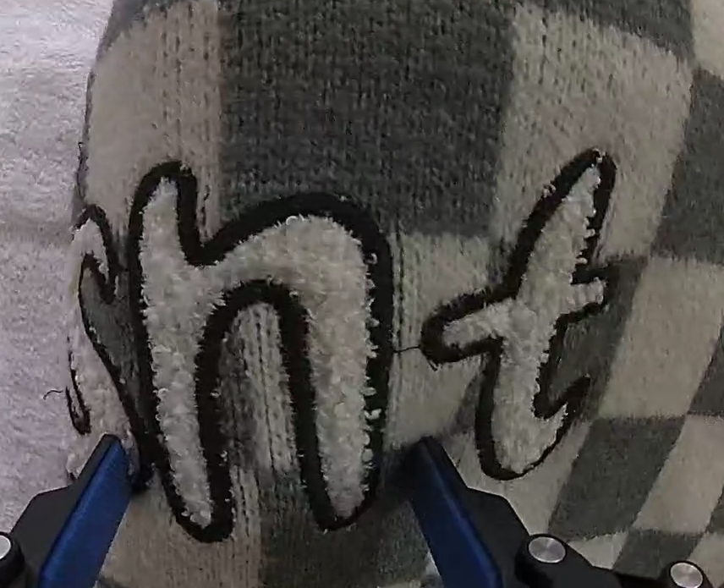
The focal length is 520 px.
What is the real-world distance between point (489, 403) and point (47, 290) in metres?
0.157

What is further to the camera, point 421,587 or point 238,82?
point 421,587

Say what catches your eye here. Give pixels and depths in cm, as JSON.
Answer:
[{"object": "sweater", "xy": [440, 175], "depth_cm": 9.8}]

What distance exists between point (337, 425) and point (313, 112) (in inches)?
2.49

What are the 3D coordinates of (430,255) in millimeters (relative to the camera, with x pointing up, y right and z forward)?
(8, 14, 102)

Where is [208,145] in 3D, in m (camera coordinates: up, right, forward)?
(0.027, -0.027, 0.088)

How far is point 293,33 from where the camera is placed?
8.4 centimetres

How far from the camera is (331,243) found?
0.096 m

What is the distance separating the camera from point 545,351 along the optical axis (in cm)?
11.8

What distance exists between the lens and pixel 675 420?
142mm

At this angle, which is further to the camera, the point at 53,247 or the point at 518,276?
the point at 53,247

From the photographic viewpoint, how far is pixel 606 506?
146 mm

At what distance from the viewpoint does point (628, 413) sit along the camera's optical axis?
0.445 feet

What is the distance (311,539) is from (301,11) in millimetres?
115

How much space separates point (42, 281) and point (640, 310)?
0.199 meters

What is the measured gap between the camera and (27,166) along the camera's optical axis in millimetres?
174

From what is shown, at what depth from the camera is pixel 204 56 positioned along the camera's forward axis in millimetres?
83

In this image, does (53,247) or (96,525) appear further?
(53,247)
